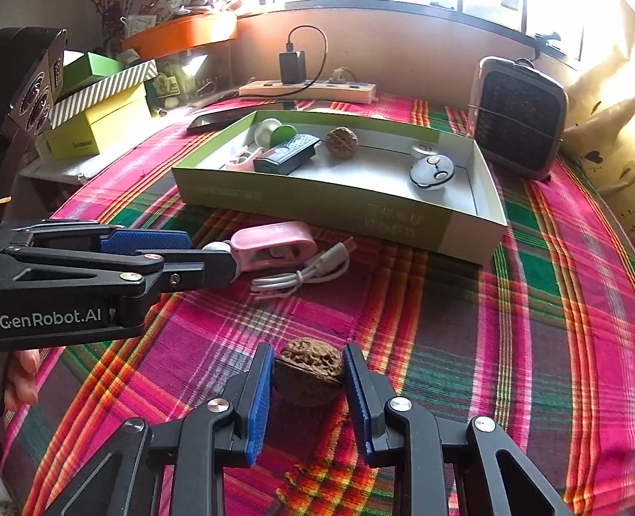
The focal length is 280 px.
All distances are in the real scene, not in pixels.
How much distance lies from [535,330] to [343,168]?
0.205m

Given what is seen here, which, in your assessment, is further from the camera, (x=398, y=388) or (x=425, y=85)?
(x=425, y=85)

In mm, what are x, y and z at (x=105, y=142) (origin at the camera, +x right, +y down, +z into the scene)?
(-382, -223, 378)

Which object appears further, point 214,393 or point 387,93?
point 387,93

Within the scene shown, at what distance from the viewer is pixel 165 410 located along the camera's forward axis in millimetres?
107

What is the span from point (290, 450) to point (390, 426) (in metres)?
0.053

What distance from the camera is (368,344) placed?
0.440 ft

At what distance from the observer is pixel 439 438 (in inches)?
2.32

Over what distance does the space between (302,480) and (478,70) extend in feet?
1.280

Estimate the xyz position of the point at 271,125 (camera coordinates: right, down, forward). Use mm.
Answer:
(-46, -138, 269)

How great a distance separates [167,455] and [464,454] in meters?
0.085

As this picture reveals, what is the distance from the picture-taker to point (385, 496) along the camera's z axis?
8.2 cm

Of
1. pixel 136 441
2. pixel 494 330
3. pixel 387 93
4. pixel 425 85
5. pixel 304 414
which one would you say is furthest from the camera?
pixel 387 93

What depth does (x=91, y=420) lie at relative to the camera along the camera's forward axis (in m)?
0.096

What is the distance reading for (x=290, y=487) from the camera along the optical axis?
0.086 m

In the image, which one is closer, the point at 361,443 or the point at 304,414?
the point at 361,443

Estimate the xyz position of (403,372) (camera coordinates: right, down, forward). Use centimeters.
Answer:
(4.1, 5.4, 12.3)

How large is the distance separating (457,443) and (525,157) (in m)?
0.320

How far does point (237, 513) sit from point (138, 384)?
0.082 m

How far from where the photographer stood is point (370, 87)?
43.3 cm

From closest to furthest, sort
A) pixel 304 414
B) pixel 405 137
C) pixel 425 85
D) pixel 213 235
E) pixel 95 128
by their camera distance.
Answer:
pixel 304 414, pixel 213 235, pixel 405 137, pixel 95 128, pixel 425 85

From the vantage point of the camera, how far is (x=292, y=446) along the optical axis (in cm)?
9.9

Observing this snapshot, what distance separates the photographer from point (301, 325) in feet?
0.466
